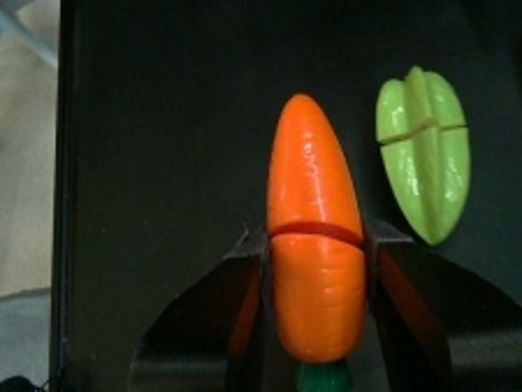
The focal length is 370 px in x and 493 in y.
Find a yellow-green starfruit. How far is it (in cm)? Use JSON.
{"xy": [423, 149], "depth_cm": 20.4}
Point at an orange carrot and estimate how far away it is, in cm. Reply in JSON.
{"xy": [316, 223], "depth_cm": 12.2}
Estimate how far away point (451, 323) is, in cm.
7.5
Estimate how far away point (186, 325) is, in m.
0.079
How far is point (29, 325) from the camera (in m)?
0.461
